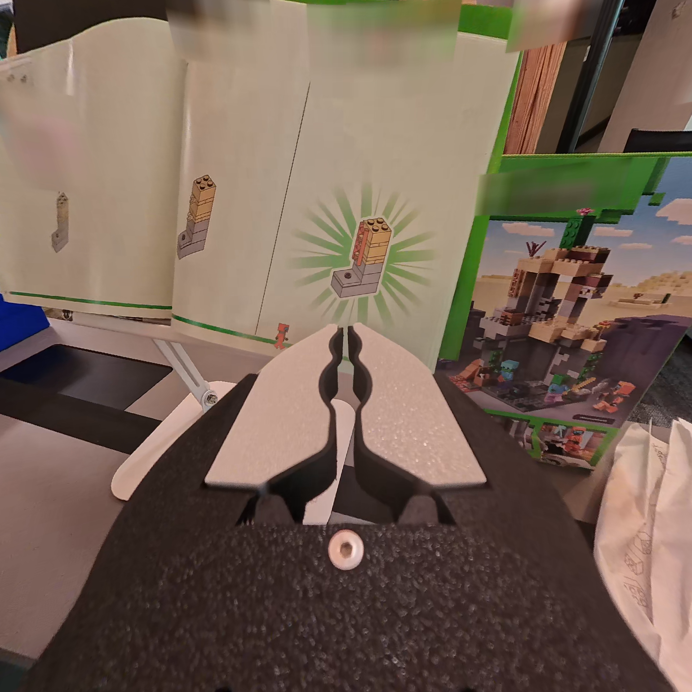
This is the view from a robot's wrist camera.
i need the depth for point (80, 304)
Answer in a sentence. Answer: From the lens, point (80, 304) is about 202 mm away.
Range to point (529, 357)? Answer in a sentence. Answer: Point (529, 357) is at a depth of 249 mm.
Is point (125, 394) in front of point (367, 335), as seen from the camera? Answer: no
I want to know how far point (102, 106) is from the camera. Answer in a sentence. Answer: The depth of point (102, 106) is 185 mm.
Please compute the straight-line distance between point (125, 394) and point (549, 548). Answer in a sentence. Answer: A straight line from point (125, 394) to point (549, 548) would be 483 mm long.
